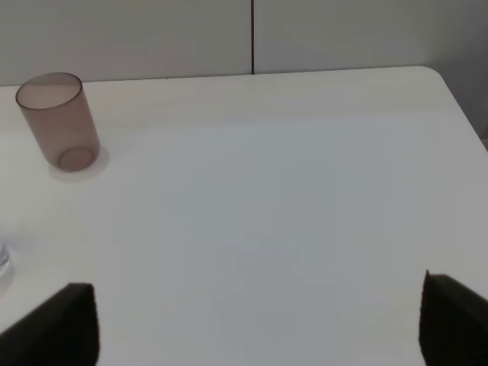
Input: To grasp the pink cup at (58, 121), what opening width is needed? A rough figure will do.
Output: ~7 centimetres.
Input: depth of the pink cup at (58, 121)
A rough figure will do.
Output: ~50 centimetres.
Input: Estimate the actual length of the pink cup at (58, 121). A rough figure will do.
Output: ~12 centimetres.
